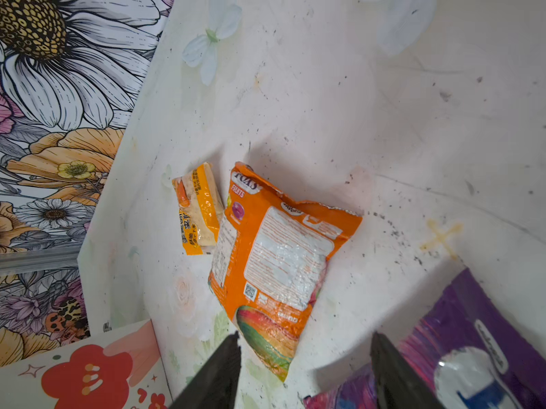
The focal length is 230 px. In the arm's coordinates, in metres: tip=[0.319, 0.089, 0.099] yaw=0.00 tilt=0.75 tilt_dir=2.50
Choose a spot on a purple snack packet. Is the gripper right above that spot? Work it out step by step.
Purple snack packet: pixel (464, 350)
Going straight down, the gripper lands at: (376, 284)
Gap right in the picture ≈ 0.054 m
Gap up in the picture ≈ -0.010 m
Picture right, in the arm's axes = (cos(yaw), sin(yaw)) = (cos(0.00), sin(0.00)) = (1.000, 0.000)
Picture up, in the arm's axes = (-sin(yaw), cos(yaw)) = (0.000, 1.000)
Move = gap right · picture right + gap up · picture up = 0.054 · (1.000, 0.000) + (-0.010) · (0.000, 1.000) = (0.054, -0.010) m
Goal = tip + move = (0.319, 0.089) + (0.054, -0.010) = (0.373, 0.079) m
Distance to move = √(0.054² + (-0.010)²) = 0.055 m
Lined up (within 0.02 m)? 0.055 ≥ 0.02, so no
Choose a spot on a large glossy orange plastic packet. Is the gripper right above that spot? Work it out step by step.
Large glossy orange plastic packet: pixel (280, 237)
Going straight down, the gripper lands at: (376, 284)
Gap right in the picture ≈ -0.062 m
Gap up in the picture ≈ 0.032 m
Picture right, in the arm's axes = (cos(yaw), sin(yaw)) = (cos(0.00), sin(0.00)) = (1.000, 0.000)
Picture up, in the arm's axes = (-sin(yaw), cos(yaw)) = (0.000, 1.000)
Move = gap right · picture right + gap up · picture up = -0.062 · (1.000, 0.000) + 0.032 · (0.000, 1.000) = (-0.062, 0.032) m
Goal = tip + move = (0.319, 0.089) + (-0.062, 0.032) = (0.257, 0.121) m
Distance to move = √((-0.062)² + 0.032²) = 0.070 m
Lined up (within 0.02 m)? 0.070 ≥ 0.02, so no
